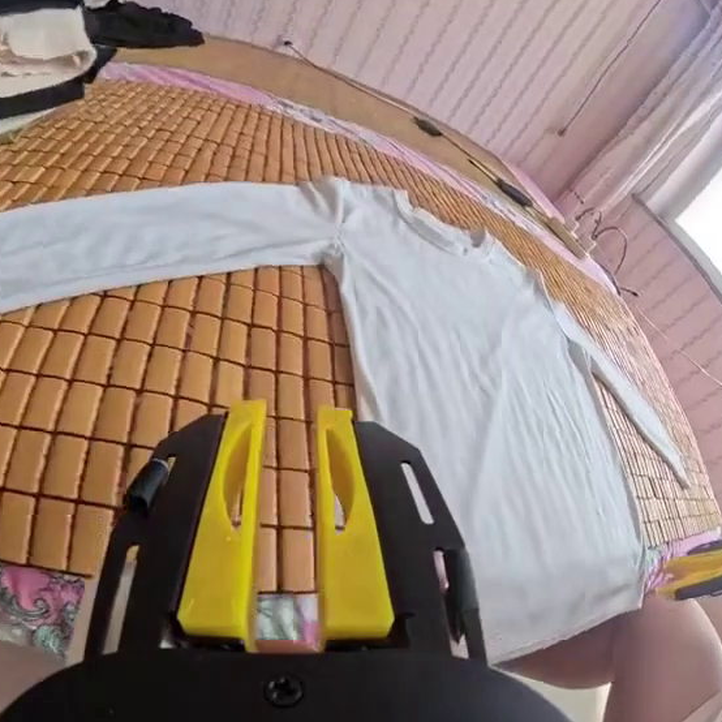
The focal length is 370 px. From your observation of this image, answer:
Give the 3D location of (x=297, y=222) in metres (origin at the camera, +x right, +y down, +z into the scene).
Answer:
(-0.071, -0.166, 0.419)

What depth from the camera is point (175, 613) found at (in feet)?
0.169

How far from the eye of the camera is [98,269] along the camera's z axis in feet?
0.813

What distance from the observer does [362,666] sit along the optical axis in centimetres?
4.5

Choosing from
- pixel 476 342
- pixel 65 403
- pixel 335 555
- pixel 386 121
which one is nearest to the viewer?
pixel 335 555

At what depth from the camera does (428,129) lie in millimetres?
1250

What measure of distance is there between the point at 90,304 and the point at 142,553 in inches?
9.77

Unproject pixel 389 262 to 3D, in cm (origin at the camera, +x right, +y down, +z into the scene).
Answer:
(3.7, -12.3, 46.0)

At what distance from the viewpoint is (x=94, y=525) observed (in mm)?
152

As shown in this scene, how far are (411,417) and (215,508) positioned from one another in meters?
0.257

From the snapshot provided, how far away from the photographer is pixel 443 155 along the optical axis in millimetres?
1097

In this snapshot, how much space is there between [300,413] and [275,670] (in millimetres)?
229

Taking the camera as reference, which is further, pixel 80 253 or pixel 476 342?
pixel 476 342

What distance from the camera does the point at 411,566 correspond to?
0.226 feet

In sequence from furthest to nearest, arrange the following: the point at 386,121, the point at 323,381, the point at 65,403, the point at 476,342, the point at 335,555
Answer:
the point at 386,121
the point at 476,342
the point at 323,381
the point at 65,403
the point at 335,555

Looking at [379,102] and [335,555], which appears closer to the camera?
[335,555]

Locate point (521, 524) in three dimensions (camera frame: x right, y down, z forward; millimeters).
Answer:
(159, 150, 316)

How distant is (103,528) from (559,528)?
0.412 m

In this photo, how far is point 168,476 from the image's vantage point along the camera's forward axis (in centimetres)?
8.0

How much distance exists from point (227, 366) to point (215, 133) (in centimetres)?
45.5

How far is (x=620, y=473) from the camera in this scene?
48.0cm

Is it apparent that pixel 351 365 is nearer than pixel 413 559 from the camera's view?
No

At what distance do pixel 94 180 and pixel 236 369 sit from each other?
297 millimetres
